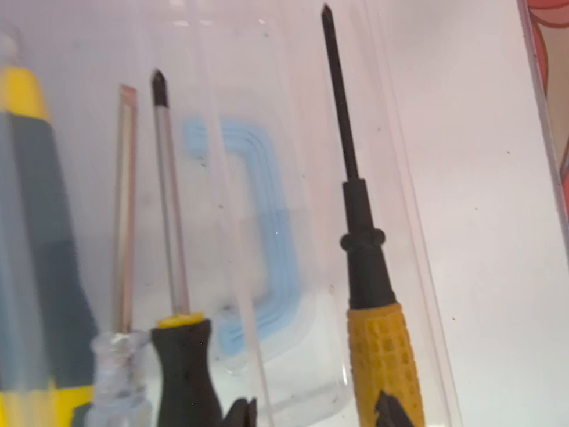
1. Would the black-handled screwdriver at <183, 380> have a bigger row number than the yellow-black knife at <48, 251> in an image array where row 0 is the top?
Yes.
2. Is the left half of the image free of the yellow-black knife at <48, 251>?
No.
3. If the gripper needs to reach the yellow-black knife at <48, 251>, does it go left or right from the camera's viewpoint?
Left.
